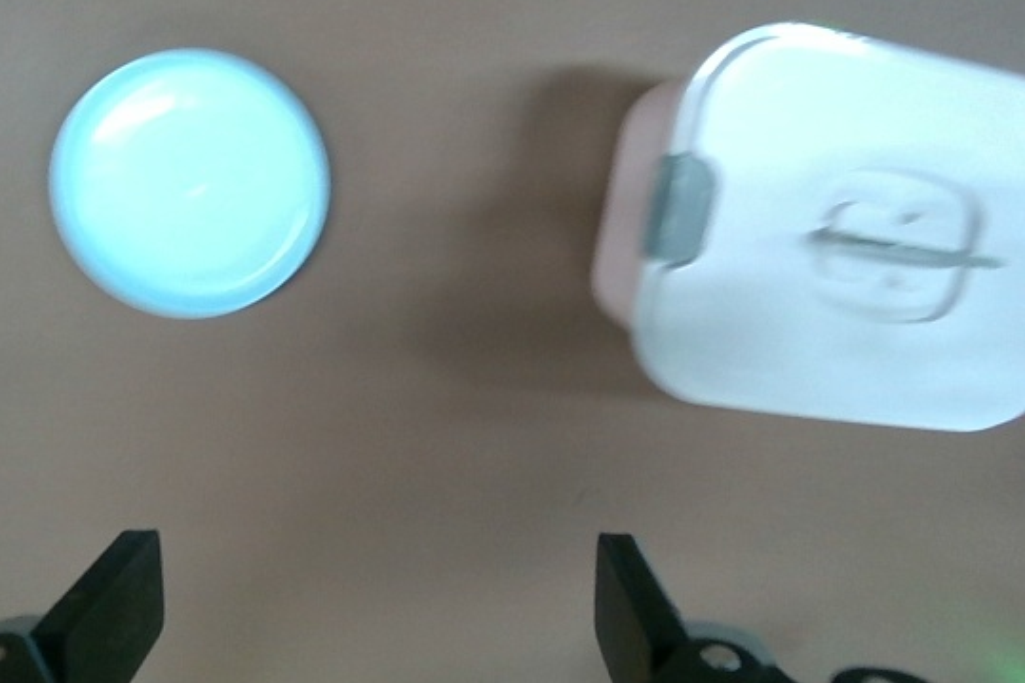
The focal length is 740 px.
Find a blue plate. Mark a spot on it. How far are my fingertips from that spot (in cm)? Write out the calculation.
Where the fingertips would meet: pixel (378, 574), depth ≈ 16.4 cm
Blue plate: pixel (187, 164), depth ≈ 52.9 cm
Ahead = object depth - fingertip depth = 52.9 - 16.4 = 36.5 cm
Right of the fingertips ≈ -16.0 cm
Down from the fingertips ≈ -15.6 cm
Total distance = sqrt(ahead^2 + right^2 + down^2) = sqrt(36.5^2 + (-16.0)^2 + (-15.6)^2) = 42.8 cm
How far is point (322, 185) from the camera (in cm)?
54.0
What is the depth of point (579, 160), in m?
0.58
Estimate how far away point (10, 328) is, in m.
0.54
